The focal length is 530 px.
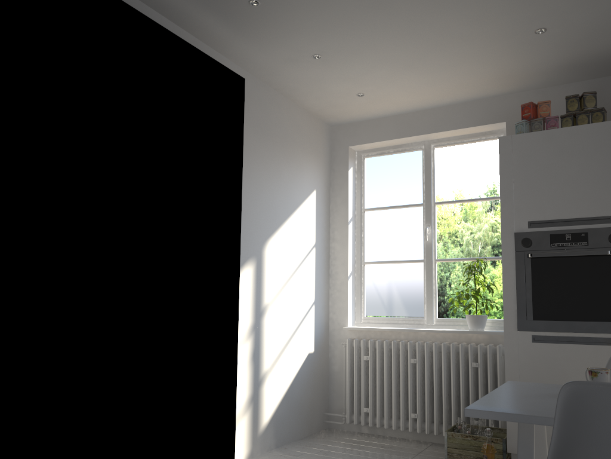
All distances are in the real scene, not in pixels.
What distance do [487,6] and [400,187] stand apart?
1.85 metres

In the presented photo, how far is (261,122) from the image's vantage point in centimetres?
372

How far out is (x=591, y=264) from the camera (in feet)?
10.1

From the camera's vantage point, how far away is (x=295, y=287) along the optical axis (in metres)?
4.02

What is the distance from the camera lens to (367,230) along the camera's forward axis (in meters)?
4.59

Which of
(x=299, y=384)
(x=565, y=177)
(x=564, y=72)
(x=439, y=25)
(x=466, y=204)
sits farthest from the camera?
(x=466, y=204)

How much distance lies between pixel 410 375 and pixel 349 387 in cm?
52

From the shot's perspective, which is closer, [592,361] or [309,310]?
[592,361]

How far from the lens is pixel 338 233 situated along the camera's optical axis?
178 inches

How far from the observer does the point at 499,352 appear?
3.63 m

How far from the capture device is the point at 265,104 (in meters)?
3.78

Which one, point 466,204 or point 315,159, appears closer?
point 315,159

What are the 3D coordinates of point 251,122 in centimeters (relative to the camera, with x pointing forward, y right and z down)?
(362, -37, -87)

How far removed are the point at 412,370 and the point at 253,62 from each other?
2452 mm

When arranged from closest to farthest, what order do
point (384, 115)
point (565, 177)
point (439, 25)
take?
point (439, 25), point (565, 177), point (384, 115)

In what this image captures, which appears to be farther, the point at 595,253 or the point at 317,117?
the point at 317,117

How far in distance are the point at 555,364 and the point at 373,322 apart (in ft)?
5.27

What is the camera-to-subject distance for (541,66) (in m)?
3.48

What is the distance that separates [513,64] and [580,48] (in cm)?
39

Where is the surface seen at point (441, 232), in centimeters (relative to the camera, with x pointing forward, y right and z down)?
(1193, 306, -39)

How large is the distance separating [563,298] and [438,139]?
1735mm

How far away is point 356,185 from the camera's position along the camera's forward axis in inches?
183

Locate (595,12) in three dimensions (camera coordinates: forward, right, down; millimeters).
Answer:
(2845, 1559, -1275)
